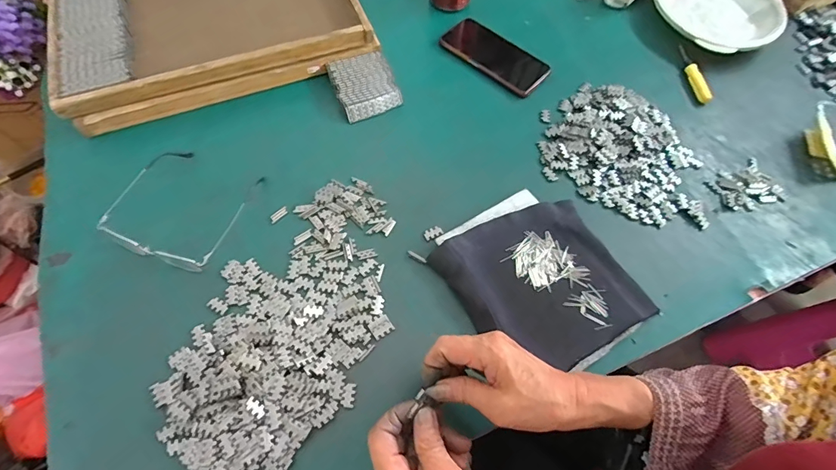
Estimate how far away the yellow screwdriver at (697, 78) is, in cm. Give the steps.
Edges: (678, 45), (708, 103)
Actual size parallel to the image plane: about 9.7 cm
Size in pixels = sqrt((708 - 678)^2 + (103 - 45)^2) = 65 px
Focal length: about 430 px
Distance = focal length * actual size / size in pixels = 430 * 9.7 / 65 = 64.2 cm
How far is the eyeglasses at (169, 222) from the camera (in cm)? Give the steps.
Edges: (96, 227), (266, 178)
Actual size parallel to the image plane: about 20.1 cm
Size in pixels = sqrt((266 - 96)^2 + (227 - 178)^2) = 177 px
Distance = focal length * actual size / size in pixels = 430 * 20.1 / 177 = 48.8 cm
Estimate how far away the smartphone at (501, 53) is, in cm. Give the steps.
Edges: (451, 28), (539, 84)
Actual size parallel to the image plane: about 15.5 cm
Size in pixels = sqrt((539 - 451)^2 + (84 - 28)^2) = 104 px
Distance = focal length * actual size / size in pixels = 430 * 15.5 / 104 = 64.1 cm
